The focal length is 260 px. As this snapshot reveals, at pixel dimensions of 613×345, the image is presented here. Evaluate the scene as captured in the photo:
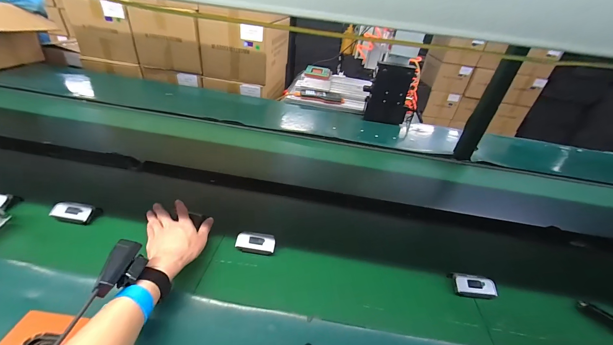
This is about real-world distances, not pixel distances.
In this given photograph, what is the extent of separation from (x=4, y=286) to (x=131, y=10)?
1179mm

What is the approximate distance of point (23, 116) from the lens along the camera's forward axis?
1234 millimetres

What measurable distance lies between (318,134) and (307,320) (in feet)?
2.337

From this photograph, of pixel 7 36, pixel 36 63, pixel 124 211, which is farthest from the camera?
pixel 36 63

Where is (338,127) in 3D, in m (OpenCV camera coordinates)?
(0.133, -0.186, 1.071)

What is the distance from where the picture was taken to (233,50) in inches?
46.93

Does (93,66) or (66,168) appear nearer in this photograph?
(66,168)

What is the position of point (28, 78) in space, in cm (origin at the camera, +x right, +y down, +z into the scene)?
(-129.6, -43.6, 120.7)

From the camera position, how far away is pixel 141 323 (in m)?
0.326

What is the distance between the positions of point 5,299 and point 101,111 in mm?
1205

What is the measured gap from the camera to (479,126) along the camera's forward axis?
894mm

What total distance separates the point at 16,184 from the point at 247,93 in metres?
0.889

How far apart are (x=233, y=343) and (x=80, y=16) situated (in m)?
1.527

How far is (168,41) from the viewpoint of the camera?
3.932 ft

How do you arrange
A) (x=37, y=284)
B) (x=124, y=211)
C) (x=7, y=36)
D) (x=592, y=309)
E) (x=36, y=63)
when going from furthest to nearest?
(x=36, y=63) > (x=7, y=36) > (x=124, y=211) > (x=592, y=309) > (x=37, y=284)

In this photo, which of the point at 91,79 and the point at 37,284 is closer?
the point at 37,284

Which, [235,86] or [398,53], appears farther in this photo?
[235,86]

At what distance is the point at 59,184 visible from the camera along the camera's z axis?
68.8 cm

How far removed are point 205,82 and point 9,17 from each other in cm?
76.3

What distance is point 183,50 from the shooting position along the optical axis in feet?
4.009

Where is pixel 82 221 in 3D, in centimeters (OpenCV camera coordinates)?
(-45.2, 10.0, 52.4)

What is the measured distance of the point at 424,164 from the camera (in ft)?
3.706

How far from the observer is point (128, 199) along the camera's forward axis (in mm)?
687
